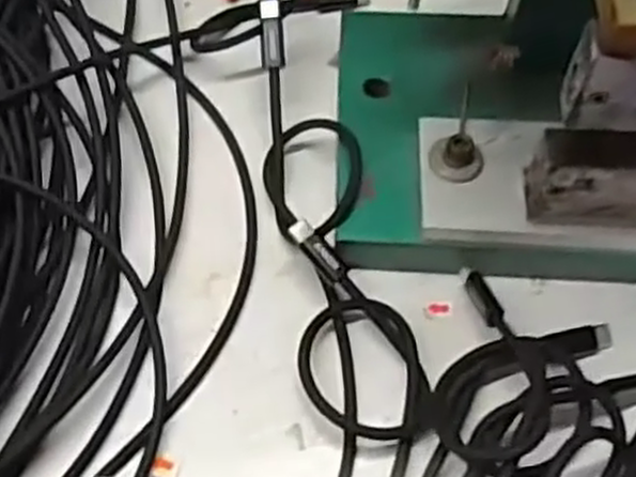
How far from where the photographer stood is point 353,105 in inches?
13.56

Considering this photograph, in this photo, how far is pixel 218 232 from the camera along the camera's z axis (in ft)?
1.082

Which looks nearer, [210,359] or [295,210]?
[210,359]

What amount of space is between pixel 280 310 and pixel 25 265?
3.77 inches

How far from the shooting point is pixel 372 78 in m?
0.349

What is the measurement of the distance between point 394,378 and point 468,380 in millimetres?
25

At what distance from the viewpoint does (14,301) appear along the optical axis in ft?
0.973

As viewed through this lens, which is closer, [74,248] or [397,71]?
[74,248]

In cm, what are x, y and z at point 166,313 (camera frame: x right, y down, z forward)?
(-5.7, 2.8, 30.9)

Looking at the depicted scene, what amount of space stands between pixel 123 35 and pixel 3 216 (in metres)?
0.114

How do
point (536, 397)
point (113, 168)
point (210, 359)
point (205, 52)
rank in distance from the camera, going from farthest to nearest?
1. point (205, 52)
2. point (113, 168)
3. point (210, 359)
4. point (536, 397)

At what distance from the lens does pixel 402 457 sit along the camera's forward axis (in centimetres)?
28.3

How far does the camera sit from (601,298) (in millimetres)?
320

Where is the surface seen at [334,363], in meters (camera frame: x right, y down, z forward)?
(0.005, 0.044, 0.300)

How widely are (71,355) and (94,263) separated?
36mm

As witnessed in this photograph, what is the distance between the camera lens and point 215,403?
0.962ft

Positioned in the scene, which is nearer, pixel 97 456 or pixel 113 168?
pixel 97 456

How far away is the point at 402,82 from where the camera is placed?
34.7cm

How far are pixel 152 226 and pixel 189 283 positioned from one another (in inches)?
1.12

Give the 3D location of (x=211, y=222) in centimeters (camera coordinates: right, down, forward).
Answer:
(-4.3, -0.6, 33.1)

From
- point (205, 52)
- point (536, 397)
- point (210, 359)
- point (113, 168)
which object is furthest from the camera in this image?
point (205, 52)

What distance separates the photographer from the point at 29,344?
0.961 feet

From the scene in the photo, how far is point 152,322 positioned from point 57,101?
0.104m
